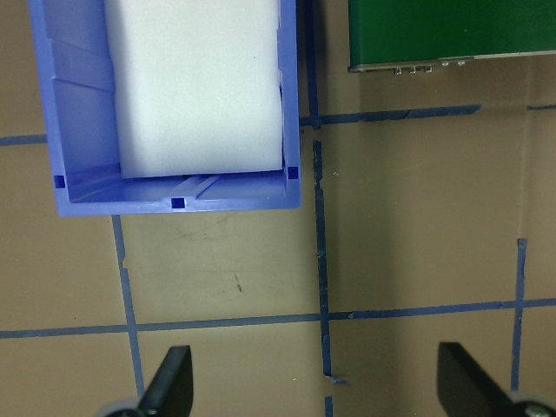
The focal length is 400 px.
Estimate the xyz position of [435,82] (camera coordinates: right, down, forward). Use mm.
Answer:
(163, -134, 426)

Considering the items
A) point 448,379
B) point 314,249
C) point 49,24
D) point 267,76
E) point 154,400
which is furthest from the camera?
point 314,249

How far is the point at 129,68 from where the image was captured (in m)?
0.413

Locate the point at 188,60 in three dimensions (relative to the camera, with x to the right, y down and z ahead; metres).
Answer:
(-0.095, -0.152, 0.412)

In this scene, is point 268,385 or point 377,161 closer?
point 377,161

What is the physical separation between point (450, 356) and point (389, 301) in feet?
1.196

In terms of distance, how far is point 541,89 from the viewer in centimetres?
42.5

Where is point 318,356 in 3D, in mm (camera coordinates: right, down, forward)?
(46, 184, 500)

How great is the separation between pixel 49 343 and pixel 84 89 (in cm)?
32.9

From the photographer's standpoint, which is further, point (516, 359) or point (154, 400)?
point (516, 359)

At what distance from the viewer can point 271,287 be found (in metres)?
0.481

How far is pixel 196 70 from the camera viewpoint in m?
0.414

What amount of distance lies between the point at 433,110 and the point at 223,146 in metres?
0.228

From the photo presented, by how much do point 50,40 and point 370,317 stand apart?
0.429 m

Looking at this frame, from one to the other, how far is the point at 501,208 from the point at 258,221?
27.6 cm

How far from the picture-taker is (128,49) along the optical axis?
41.0cm

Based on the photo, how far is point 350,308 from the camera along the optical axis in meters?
0.485

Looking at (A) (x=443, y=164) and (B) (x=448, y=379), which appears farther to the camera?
(A) (x=443, y=164)

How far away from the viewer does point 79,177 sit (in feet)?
1.161

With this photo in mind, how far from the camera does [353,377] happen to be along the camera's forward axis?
0.505m

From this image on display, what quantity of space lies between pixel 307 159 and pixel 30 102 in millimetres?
309

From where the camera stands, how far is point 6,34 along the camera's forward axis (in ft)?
1.392

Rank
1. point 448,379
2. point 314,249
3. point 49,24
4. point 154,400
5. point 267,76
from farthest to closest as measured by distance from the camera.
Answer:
point 314,249 > point 267,76 > point 49,24 > point 448,379 > point 154,400
